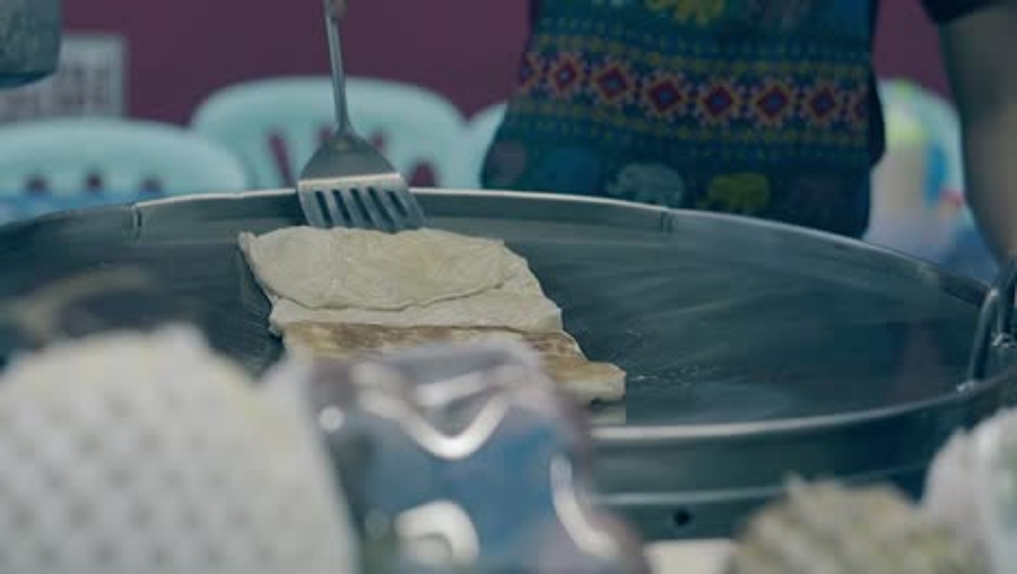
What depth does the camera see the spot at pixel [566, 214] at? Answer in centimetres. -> The depth is 190.4 cm.
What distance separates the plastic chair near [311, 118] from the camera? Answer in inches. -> 128.0 in from the camera.
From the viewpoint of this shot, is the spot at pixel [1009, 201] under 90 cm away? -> no
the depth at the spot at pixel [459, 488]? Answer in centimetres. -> Looks like 122.0 cm.
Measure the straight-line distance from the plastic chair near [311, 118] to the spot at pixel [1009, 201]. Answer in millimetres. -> They're about 1324 mm apart.
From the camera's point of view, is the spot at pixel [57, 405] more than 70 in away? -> no
